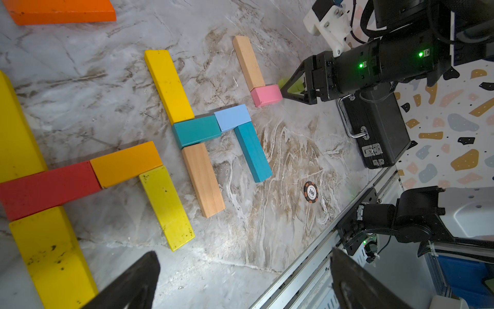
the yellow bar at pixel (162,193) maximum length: 8.8 centimeters
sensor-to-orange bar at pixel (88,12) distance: 19.2 centimeters
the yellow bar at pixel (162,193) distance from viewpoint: 19.8 centimeters
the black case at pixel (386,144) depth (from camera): 43.4 centimeters
